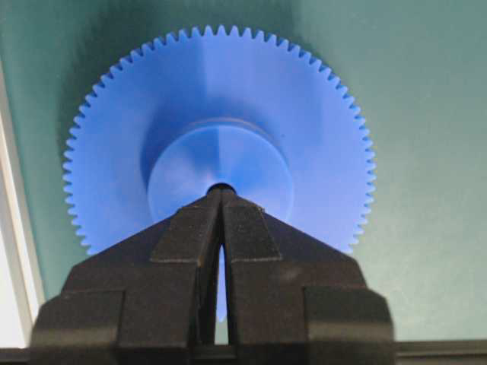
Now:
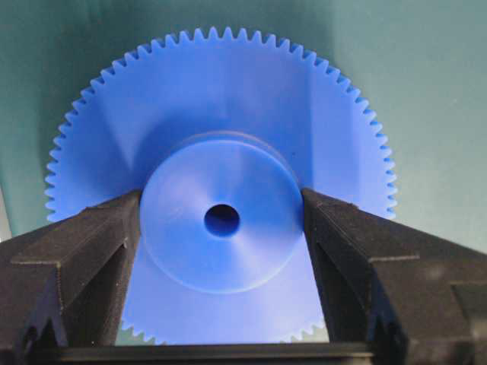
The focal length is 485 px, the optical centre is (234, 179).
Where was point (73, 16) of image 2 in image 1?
[86, 17]
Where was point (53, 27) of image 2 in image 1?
[68, 27]
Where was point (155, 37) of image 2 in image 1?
[158, 35]
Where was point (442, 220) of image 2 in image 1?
[415, 204]
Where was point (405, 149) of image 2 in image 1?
[382, 139]
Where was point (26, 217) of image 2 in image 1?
[37, 200]
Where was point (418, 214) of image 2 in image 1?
[394, 198]
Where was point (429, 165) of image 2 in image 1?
[403, 154]
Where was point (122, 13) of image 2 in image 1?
[130, 15]
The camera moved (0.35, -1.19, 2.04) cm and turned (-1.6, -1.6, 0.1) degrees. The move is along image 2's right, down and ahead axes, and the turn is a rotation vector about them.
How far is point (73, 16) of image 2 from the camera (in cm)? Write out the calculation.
In image 1: (86, 17)
Lens distortion: small
With the camera's turn undone = (86, 17) rotated by (1.6, 1.6, -0.1) degrees = (99, 3)
Shift in x = 99 - 73 = 26 px
Pixels from centre = 99 - 234 = -135 px
Depth = (focal length × move right - pixels from centre × move ahead) / shift = (485 × 0.35 - (-135) × 2.04) / 26 = (169.75 - (-275.4)) / 26 = 445.15 / 26 = 17.1 cm
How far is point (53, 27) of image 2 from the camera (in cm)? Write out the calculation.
In image 1: (68, 27)
Lens distortion: small
With the camera's turn undone = (68, 27) rotated by (1.6, 1.6, -0.1) degrees = (81, 14)
Shift in x = 81 - 53 = 28 px
Pixels from centre = 81 - 234 = -153 px
Depth = (focal length × move right - pixels from centre × move ahead) / shift = (485 × 0.35 - (-153) × 2.04) / 28 = (169.75 - (-312.12)) / 28 = 481.87 / 28 = 17.2 cm
